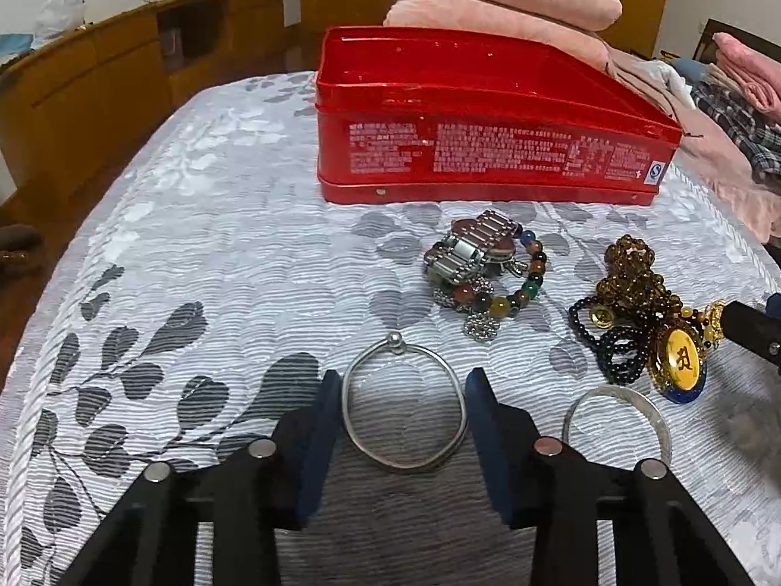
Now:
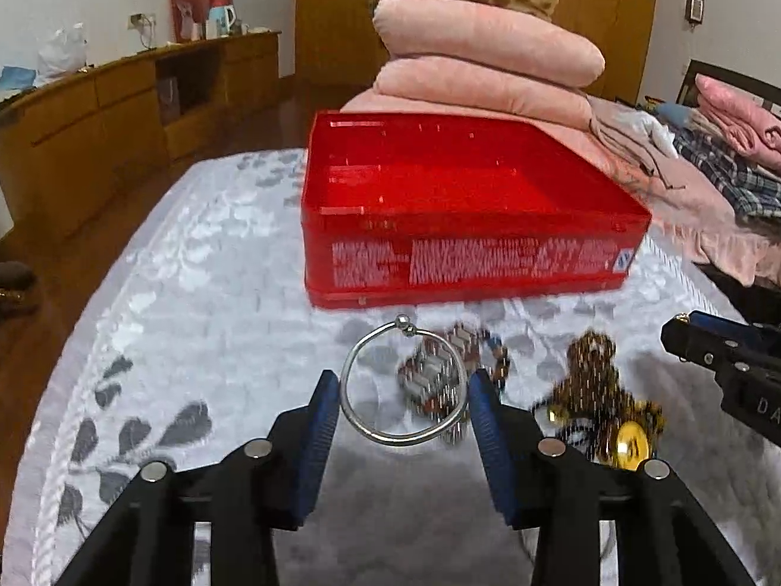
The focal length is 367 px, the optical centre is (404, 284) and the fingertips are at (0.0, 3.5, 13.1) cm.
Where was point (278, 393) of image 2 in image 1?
[285, 286]
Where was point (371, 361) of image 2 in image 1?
[392, 251]
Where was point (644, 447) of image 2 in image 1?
[694, 359]
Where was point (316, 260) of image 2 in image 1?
[330, 147]
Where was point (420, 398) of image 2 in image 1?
[453, 280]
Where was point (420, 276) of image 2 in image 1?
[445, 164]
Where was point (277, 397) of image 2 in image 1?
[283, 290]
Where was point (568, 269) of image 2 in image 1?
[600, 172]
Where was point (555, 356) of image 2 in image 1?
[592, 258]
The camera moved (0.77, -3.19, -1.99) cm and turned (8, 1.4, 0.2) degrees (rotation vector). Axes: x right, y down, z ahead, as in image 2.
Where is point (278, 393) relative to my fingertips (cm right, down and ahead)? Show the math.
In image 1: (285, 286)
Lens distortion: too large to triangulate
Estimated depth ≈ 17.0 cm
Right of the camera ≈ -6.3 cm
Down from the camera ≈ 5.4 cm
From the fingertips = (right, down, depth) - fingertips = (-6.3, 5.4, 17.0) - (0.0, 3.5, 13.1) = (-6.3, 1.9, 3.9) cm
Between the fingers? no
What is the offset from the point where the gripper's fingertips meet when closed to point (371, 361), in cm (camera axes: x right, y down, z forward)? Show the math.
In image 1: (392, 251)
Lens distortion: small
With the camera's turn undone = (392, 251) rotated by (-8, -1.4, -0.2) degrees = (383, 302)
Disparity in y = 302 - 361 = -59 px
Pixels from centre = 302 - 284 = 18 px
Depth = (focal length * move down - pixels from centre * move ahead) / disparity = (367 * (-3.19) - 18 * (-1.99)) / (-59) = (-1170.73 - (-35.82)) / (-59) = -1134.91 / (-59) = 19.2 cm
Right of the camera = (x - centre x) * depth / focal length = (371 - 404) * 19.2 / 367 = -1.7 cm
Down from the camera = (y - centre y) * depth / focal length = (361 - 284) * 19.2 / 367 = 4.0 cm
From the fingertips = (right, down, depth) - fingertips = (-1.7, 4.0, 19.2) - (0.0, 3.5, 13.1) = (-1.7, 0.5, 6.1) cm
Between the fingers? no
